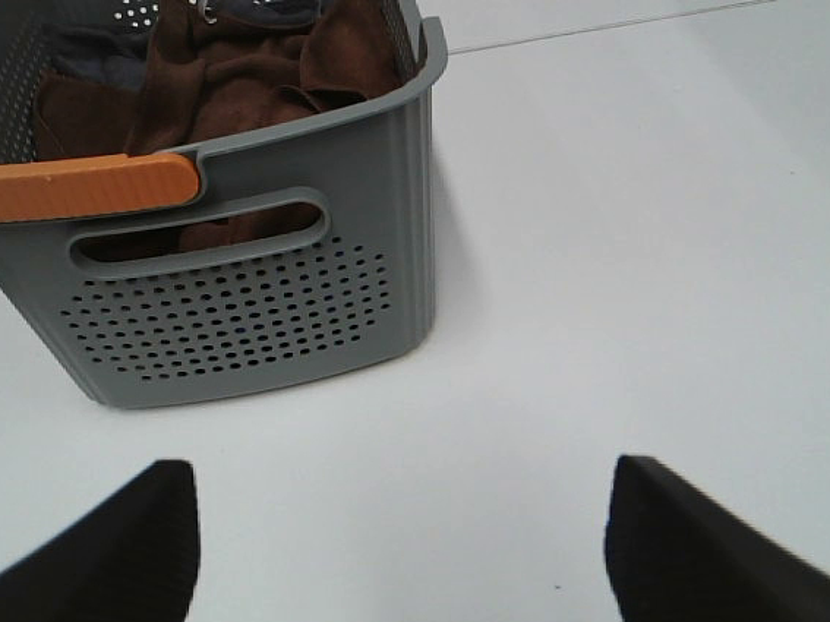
**The reddish-brown plush towel located at x=243, y=87: how far above or below the gripper axis, as the wrist camera sees it?**
44 millimeters up relative to the gripper axis.

**hmm, the reddish-brown plush towel located at x=243, y=87... left of my hand or right?**
For the reddish-brown plush towel located at x=243, y=87, it's left.

**Along the line the hand is pointing, how far ahead of the fingertips does the reddish-brown plush towel located at x=243, y=87 lie?**
429 millimeters forward.

